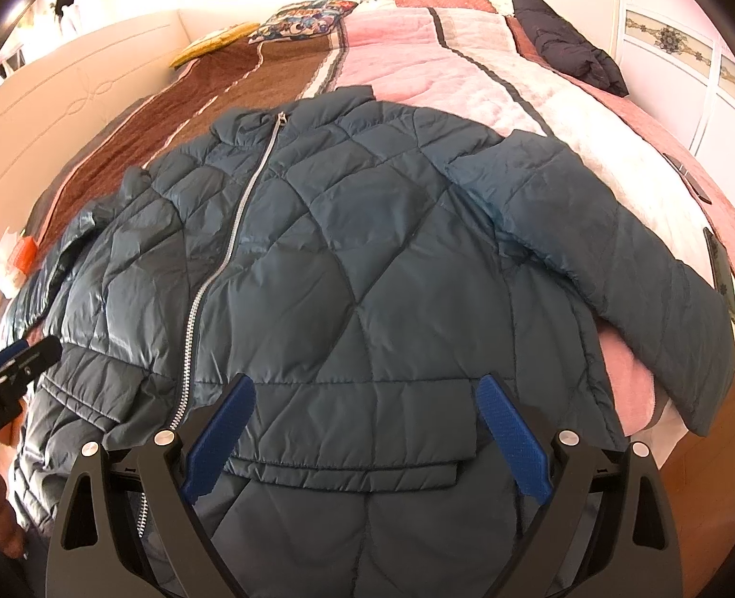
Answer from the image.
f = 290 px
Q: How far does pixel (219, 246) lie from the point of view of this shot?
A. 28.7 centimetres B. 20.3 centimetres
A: B.
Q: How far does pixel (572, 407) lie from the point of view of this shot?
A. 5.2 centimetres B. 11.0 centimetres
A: B.
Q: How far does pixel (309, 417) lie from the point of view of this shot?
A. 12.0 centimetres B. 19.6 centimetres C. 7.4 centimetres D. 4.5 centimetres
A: A.
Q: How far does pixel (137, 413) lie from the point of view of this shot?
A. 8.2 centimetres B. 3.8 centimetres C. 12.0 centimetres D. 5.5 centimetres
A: C.
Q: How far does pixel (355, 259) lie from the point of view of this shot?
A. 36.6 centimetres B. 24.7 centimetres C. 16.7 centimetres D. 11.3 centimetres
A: C.
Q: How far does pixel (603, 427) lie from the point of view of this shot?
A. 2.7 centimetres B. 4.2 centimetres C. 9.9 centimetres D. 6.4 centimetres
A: C.
